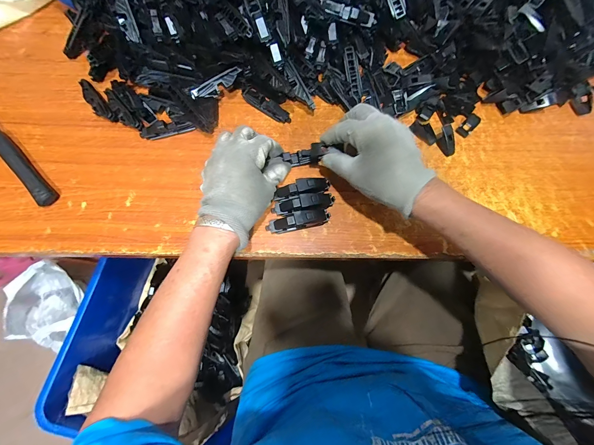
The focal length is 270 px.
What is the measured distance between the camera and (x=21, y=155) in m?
0.36

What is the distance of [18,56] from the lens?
408 millimetres

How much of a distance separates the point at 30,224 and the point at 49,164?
0.08 metres

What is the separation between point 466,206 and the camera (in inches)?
10.69

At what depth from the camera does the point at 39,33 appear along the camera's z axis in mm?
419

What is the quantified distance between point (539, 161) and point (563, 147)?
0.05 m

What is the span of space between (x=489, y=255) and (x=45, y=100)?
601mm

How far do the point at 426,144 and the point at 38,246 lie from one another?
52.8 centimetres

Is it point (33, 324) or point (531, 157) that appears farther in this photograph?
point (33, 324)

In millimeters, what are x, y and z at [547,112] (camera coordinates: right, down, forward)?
(379, -166, 412)

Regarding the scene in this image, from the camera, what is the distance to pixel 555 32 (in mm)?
382

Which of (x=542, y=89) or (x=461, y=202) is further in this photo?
(x=542, y=89)

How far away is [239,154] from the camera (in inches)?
11.69

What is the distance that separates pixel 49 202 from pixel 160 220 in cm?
14.2

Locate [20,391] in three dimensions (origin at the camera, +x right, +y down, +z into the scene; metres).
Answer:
(-0.910, 0.555, 0.891)

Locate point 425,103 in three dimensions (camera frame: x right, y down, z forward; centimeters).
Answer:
(18.5, -17.2, 39.2)

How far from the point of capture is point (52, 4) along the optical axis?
435 mm

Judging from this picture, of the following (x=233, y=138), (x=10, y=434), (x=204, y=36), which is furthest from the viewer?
(x=10, y=434)

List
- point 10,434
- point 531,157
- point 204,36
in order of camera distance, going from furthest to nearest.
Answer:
point 10,434 > point 531,157 > point 204,36

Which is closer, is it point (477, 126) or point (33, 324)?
point (477, 126)

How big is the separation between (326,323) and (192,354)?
21.7 centimetres

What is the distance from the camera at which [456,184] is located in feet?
1.24

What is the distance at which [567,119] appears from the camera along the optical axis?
411 millimetres
